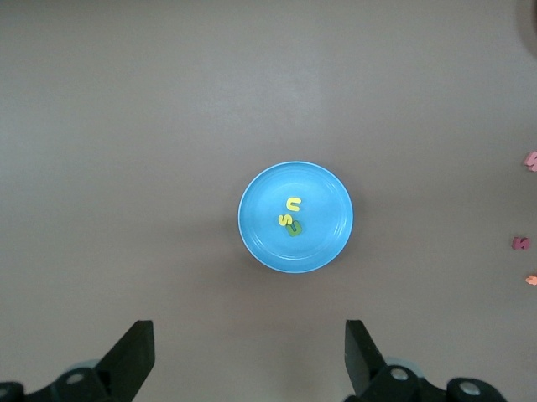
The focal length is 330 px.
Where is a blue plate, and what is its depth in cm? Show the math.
Position in the image: (297, 243)
Opposite edges: (238, 217), (352, 217)
Apparent size = 352 - 238 = 114 px
Real size ≈ 19.5 cm
Distance from the camera = focal length · real size / apparent size = 330 · 19.5 / 114 = 56.4 cm
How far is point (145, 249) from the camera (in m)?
0.592
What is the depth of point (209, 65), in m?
0.539
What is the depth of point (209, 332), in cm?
61.9
